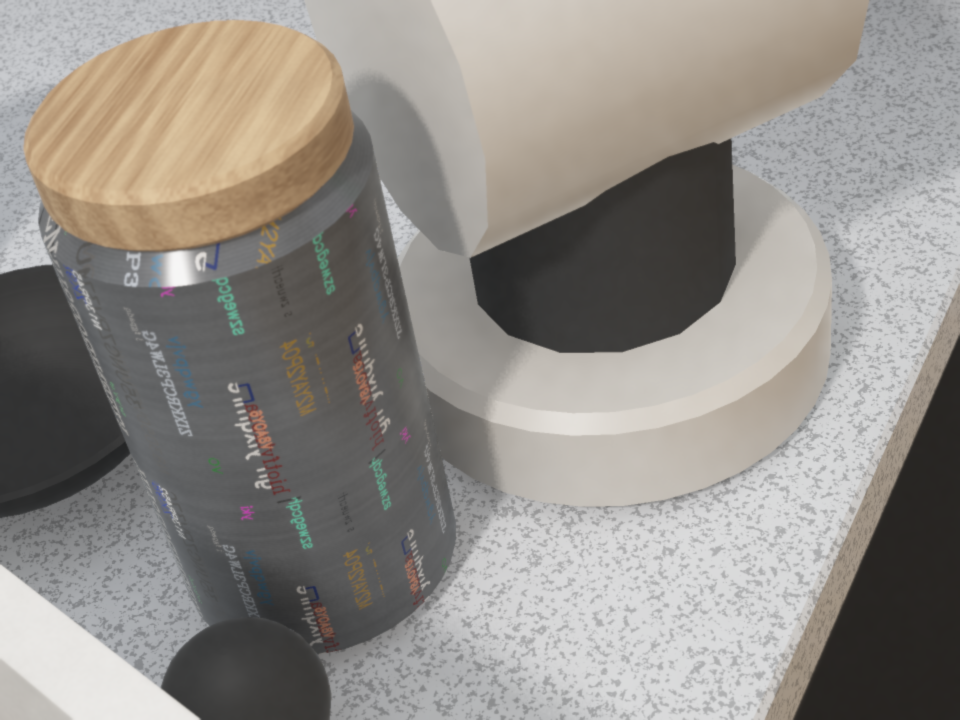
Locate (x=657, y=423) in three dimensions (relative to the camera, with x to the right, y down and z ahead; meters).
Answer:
(0.045, 0.016, 0.390)

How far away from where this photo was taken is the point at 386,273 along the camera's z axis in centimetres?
33.7

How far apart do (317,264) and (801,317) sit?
0.152 m

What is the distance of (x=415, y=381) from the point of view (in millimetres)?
362

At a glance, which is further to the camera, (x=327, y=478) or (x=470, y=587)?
(x=470, y=587)

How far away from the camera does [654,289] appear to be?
0.396m

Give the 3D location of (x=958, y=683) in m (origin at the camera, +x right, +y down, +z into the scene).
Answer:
(0.269, 0.182, 0.863)

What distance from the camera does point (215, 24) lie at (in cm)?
33.9

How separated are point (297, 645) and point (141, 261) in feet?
0.330

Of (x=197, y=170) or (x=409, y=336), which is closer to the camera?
(x=197, y=170)

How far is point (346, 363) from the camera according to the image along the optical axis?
1.087ft

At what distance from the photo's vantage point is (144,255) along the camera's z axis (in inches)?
12.00

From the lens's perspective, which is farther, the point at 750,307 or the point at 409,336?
the point at 750,307

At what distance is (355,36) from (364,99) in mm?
20

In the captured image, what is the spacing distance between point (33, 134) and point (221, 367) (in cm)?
6.1

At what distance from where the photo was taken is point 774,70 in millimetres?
361

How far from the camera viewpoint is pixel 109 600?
0.414 metres
